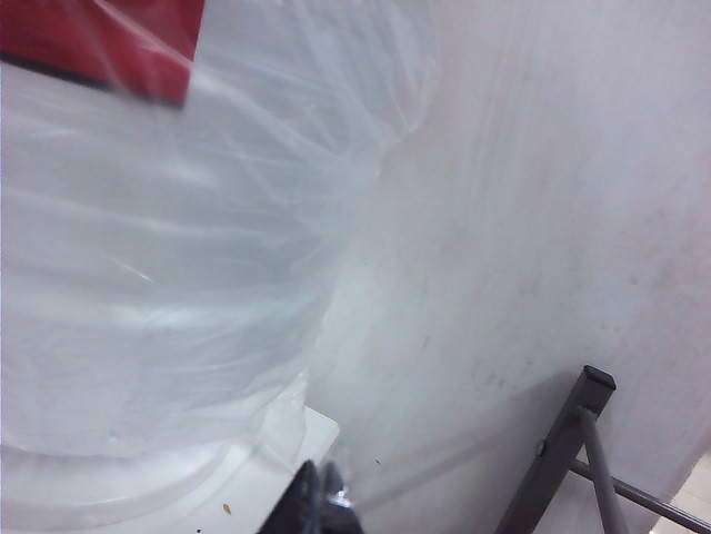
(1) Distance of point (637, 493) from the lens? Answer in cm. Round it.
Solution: approx. 36 centimetres
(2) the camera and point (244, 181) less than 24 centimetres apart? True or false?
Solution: true
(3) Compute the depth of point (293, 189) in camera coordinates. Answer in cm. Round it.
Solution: approx. 20 centimetres
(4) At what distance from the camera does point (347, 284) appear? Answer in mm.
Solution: approx. 417 millimetres
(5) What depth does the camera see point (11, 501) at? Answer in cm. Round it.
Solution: approx. 24 centimetres
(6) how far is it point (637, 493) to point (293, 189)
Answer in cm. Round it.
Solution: approx. 34 centimetres
